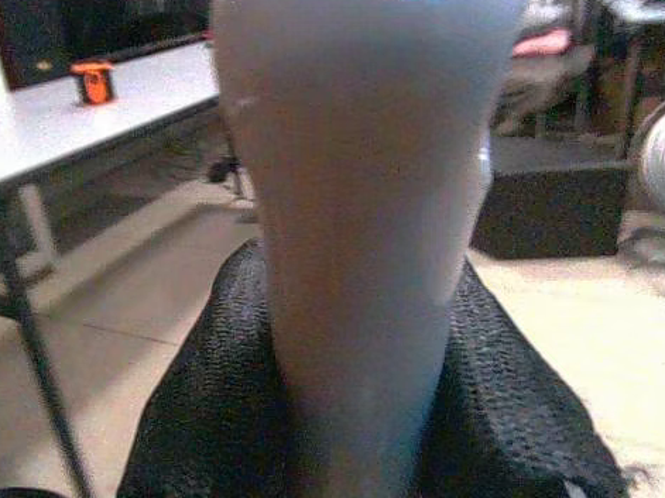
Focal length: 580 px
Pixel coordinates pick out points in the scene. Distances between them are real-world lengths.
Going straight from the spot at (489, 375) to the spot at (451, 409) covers 0.6 cm.
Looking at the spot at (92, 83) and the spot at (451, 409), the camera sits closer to the spot at (451, 409).
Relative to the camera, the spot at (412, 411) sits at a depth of 6.4 cm.
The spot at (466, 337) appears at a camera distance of 6.9 cm.
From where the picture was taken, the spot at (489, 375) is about 6.5 cm away.
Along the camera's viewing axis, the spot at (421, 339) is 6.0 cm out.
